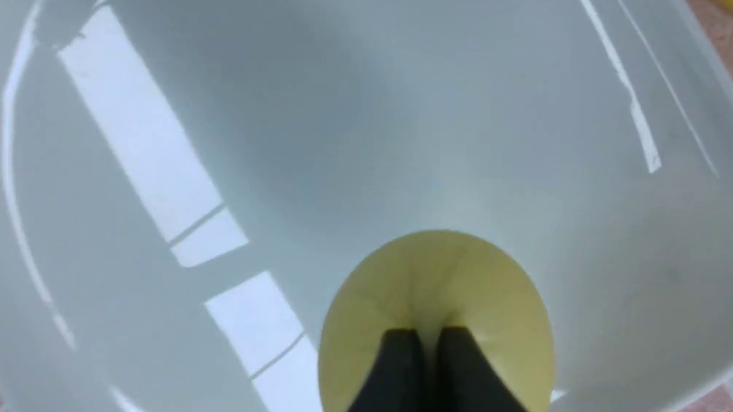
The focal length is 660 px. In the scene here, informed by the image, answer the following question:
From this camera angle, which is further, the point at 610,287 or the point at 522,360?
the point at 610,287

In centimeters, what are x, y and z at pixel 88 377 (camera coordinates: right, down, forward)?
(-10.1, 6.2, 24.8)

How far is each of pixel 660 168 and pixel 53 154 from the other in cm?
20.2

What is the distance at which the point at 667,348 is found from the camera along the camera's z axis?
18.6 cm

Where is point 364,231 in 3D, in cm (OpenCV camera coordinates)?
(-0.1, 0.8, 20.7)

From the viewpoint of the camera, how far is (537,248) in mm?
189

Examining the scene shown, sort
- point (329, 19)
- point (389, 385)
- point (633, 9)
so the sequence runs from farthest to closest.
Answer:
point (329, 19) → point (633, 9) → point (389, 385)

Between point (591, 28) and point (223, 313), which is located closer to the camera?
point (591, 28)

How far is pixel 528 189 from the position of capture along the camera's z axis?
0.188 meters

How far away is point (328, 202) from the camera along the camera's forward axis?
8.26 inches

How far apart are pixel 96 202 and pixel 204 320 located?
0.188 feet

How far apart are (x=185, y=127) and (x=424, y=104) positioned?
0.082 metres

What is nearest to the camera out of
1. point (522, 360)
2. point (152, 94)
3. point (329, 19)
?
point (522, 360)

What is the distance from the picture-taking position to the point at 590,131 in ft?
0.593

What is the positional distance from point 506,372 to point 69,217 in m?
0.183

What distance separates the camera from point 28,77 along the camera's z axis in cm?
24.2

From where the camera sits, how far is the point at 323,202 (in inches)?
8.29

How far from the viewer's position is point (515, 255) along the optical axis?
192 mm

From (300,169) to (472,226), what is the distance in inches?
2.27

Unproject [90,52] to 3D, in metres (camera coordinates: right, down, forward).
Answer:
(-0.094, -0.053, 0.232)

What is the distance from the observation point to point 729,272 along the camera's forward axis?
0.179m

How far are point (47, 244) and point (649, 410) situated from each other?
21.0 cm

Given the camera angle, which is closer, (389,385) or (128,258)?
(389,385)
